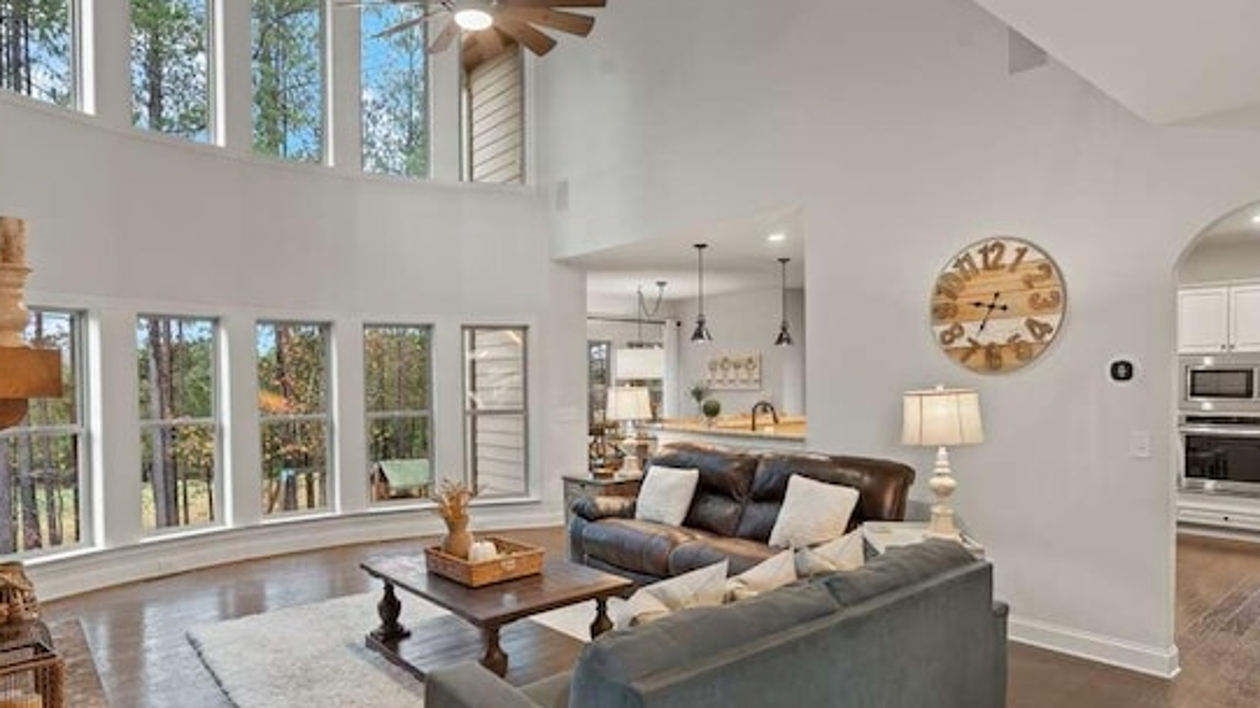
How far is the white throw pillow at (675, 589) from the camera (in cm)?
254.9
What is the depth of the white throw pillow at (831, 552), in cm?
292.1
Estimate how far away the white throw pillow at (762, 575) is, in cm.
271.7
